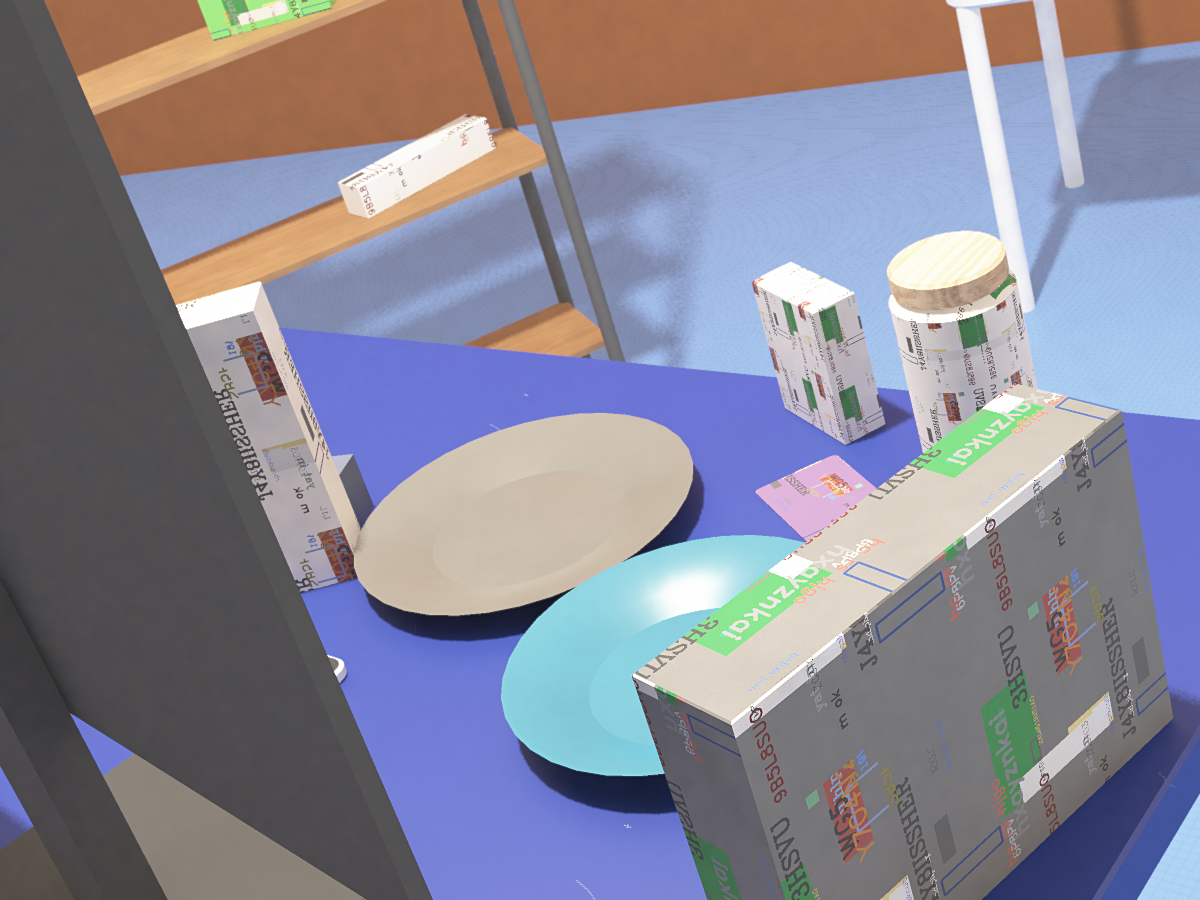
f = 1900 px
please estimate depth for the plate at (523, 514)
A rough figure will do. Its depth is about 1145 mm.
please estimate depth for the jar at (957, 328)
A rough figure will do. Its depth is about 965 mm.
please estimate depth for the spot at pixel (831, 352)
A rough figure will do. Its depth is about 1090 mm.
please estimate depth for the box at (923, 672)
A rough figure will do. Its depth is about 722 mm.
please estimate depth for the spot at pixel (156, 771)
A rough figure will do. Its depth is about 1009 mm.
